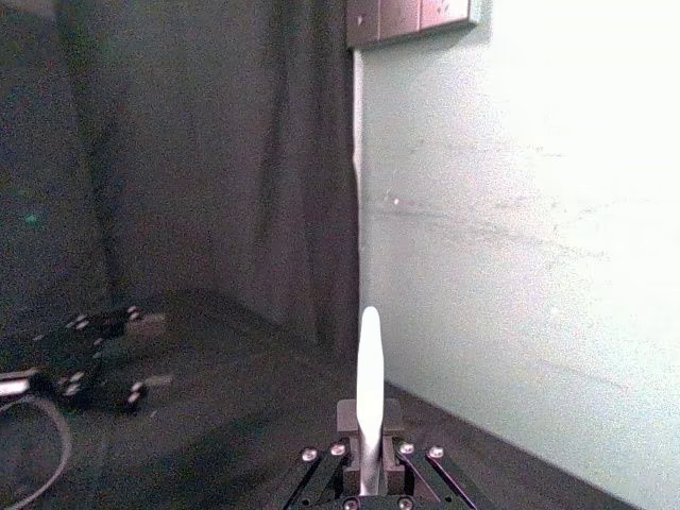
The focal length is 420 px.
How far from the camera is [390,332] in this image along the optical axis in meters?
0.919

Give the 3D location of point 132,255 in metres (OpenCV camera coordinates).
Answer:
(-0.395, -0.001, 0.794)

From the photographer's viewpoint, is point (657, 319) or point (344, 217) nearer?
point (657, 319)

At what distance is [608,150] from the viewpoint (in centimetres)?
57.2

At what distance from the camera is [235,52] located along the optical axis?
0.777 meters

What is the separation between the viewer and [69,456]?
391 mm

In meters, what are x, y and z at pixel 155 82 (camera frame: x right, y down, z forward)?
(-0.323, -0.306, 0.731)

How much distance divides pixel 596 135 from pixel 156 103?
0.712 metres

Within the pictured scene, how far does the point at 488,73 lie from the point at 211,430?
0.651m

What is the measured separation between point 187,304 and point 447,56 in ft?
2.122

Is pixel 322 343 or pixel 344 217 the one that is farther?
pixel 322 343

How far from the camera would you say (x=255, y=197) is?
864 mm

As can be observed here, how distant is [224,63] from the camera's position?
77.4 centimetres

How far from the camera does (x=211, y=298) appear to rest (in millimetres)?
823

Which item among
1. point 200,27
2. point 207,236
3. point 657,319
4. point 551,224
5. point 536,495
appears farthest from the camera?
point 207,236

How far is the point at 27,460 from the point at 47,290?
0.420 metres

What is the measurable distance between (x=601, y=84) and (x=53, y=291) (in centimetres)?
92.4

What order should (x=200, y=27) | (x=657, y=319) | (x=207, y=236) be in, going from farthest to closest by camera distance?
(x=207, y=236) → (x=200, y=27) → (x=657, y=319)

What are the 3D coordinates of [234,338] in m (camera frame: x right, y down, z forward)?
(-0.162, 0.127, 0.644)

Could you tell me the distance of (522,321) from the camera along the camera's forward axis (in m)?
0.699

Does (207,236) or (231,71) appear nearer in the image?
(231,71)

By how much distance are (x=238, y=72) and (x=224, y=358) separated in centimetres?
53.4

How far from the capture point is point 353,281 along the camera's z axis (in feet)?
3.034
